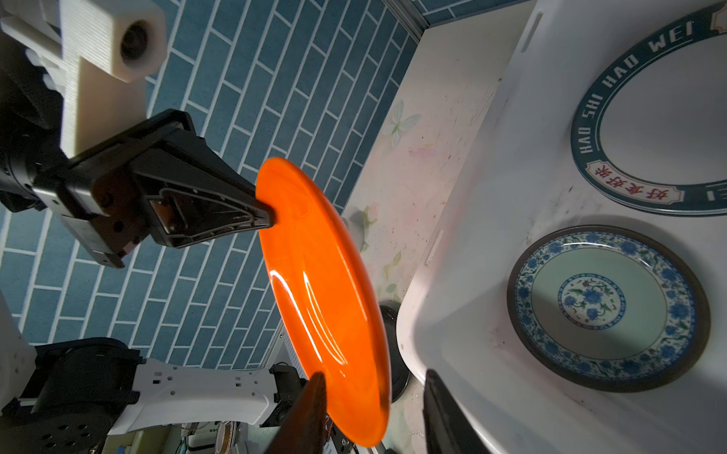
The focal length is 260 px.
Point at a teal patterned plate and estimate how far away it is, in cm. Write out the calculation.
Position in the image: (609, 308)
Endpoints: (586, 386), (630, 231)
Size in the image = √((630 − 586)² + (386 − 231)²) = 161 px
Real size ≈ 14.7 cm
Depth = focal length × real size ÷ size in the image = 260 × 14.7 ÷ 161 = 23.7 cm
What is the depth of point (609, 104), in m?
0.28
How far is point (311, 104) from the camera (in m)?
0.59
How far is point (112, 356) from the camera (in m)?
0.29
